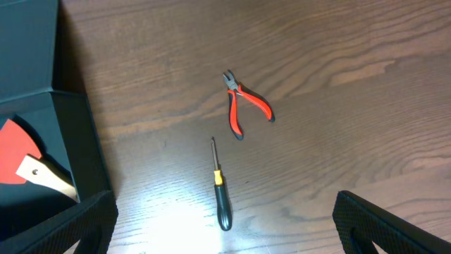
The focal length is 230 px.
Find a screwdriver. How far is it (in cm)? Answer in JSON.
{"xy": [224, 210], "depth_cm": 36.9}
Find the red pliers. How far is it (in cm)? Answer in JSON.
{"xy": [237, 89], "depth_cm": 36.5}
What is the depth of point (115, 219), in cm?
9.6
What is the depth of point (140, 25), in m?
0.365
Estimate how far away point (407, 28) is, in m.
0.384
